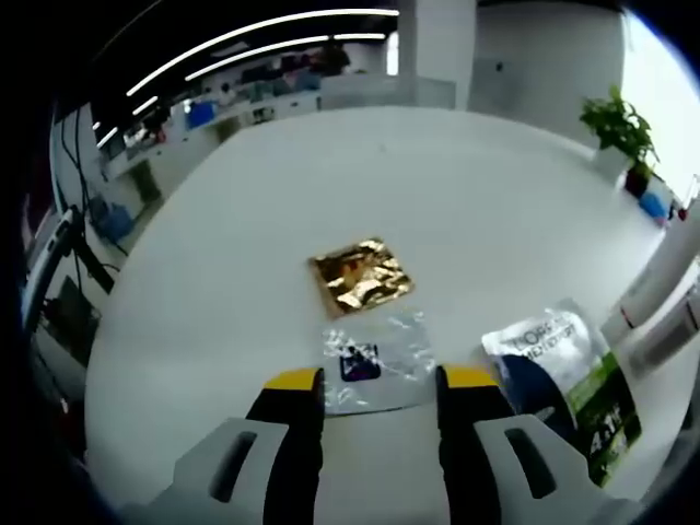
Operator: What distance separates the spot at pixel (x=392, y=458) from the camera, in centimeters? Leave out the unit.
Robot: 8.9
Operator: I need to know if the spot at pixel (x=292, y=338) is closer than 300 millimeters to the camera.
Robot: Yes.
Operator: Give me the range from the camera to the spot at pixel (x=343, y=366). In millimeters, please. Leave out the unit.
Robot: 125
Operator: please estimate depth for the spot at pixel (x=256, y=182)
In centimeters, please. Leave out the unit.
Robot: 29.7
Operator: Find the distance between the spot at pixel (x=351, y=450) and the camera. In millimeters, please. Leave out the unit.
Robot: 93
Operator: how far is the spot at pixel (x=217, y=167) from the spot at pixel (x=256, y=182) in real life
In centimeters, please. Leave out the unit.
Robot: 20.2
